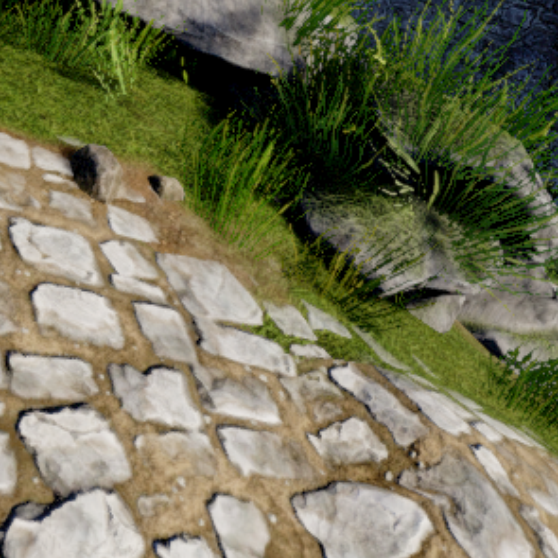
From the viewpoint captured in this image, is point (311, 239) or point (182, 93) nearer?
point (311, 239)

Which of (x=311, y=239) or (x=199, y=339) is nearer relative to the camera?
(x=199, y=339)

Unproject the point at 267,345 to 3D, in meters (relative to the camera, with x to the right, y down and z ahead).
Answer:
(-0.07, 0.26, 2.75)

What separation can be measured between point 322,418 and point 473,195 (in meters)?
2.19

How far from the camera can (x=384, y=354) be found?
11.1 ft

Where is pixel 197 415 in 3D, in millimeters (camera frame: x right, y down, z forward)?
(-283, 427, 2103)

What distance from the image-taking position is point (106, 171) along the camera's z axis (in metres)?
2.68

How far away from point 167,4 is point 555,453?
3443mm

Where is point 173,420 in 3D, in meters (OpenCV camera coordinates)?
(-0.35, 0.43, 2.00)

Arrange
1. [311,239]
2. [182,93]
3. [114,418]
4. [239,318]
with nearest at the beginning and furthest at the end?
[114,418] < [239,318] < [311,239] < [182,93]

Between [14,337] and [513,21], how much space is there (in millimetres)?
21655

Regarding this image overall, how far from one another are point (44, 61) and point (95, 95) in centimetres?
42

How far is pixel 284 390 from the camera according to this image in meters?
2.57

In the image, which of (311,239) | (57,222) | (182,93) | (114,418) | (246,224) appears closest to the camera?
(114,418)

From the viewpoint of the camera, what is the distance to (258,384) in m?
2.47

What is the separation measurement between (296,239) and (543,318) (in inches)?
140

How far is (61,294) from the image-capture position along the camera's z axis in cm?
208

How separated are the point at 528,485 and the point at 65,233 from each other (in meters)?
2.09

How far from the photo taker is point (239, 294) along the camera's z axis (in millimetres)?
2934

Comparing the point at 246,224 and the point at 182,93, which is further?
the point at 182,93

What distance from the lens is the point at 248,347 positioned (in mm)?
2627

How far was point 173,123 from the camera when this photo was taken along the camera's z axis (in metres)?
3.79

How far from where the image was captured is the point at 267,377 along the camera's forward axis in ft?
8.38
